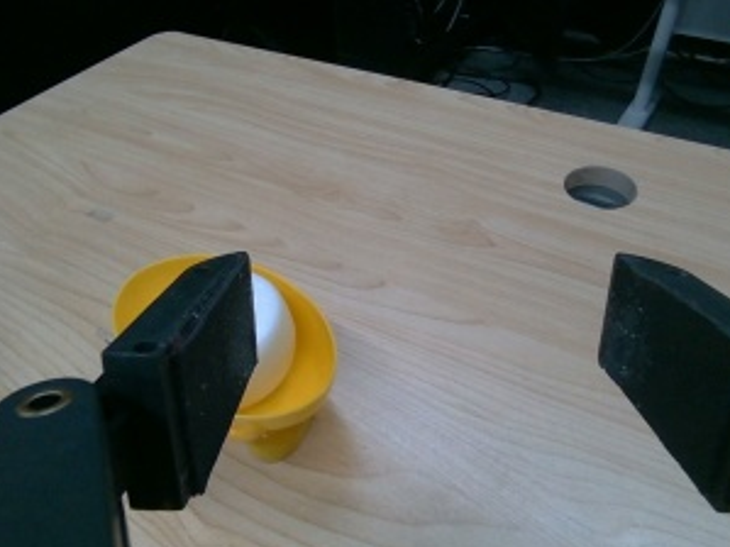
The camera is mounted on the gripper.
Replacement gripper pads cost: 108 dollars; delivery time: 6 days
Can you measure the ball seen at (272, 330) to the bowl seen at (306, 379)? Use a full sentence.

Between the ball seen at (272, 330) and the bowl seen at (306, 379), the distance is 2.8 cm.

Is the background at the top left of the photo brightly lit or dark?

Very dark

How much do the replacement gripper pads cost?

The replacement gripper pads cost 108 dollars.

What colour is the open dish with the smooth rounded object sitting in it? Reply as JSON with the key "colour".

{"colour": "yellow"}

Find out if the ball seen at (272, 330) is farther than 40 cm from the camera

Nope

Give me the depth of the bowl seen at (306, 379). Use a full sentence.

Seen from the camera, the bowl seen at (306, 379) lies at a depth of 24.2 cm.

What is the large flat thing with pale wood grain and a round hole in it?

A table top

